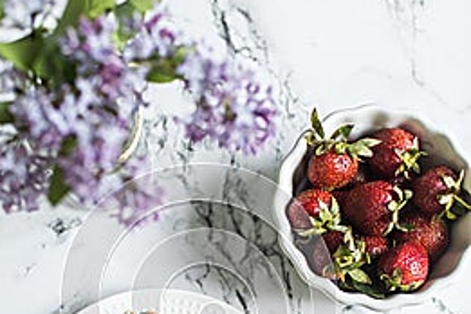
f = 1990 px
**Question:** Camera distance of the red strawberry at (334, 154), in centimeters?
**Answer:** 130.1cm

